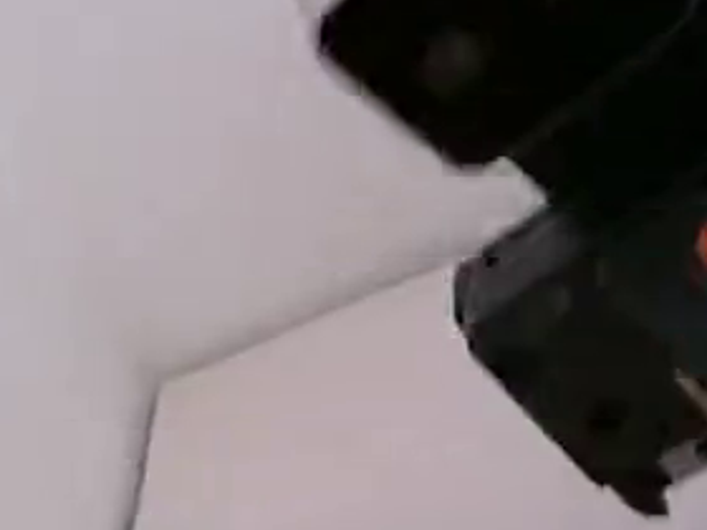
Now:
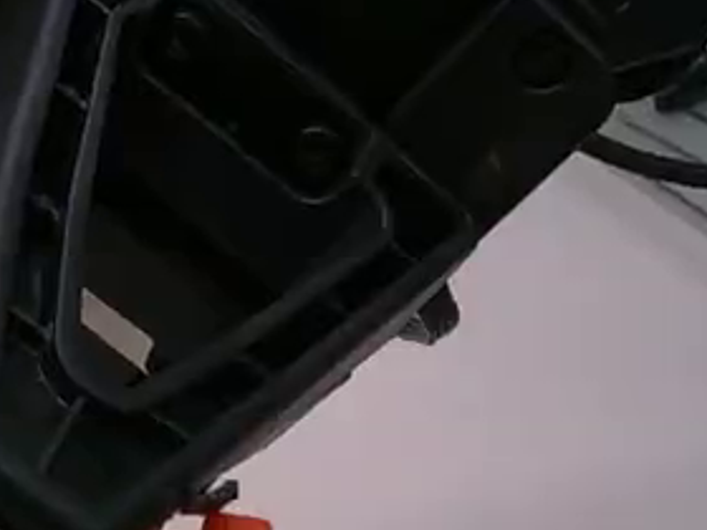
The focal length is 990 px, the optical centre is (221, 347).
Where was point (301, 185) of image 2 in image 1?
moved
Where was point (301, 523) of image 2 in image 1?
[549, 505]
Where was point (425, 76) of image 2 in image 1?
moved
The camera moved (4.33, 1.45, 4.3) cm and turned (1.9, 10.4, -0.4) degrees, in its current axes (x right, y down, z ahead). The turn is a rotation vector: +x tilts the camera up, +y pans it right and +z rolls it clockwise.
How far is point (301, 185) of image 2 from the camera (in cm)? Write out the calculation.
Match in image 1: it moved, so can't triangulate
Estimated depth ≈ 12.5 cm
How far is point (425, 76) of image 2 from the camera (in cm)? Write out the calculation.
Match in image 1: it moved, so can't triangulate
Estimated depth ≈ 13.1 cm
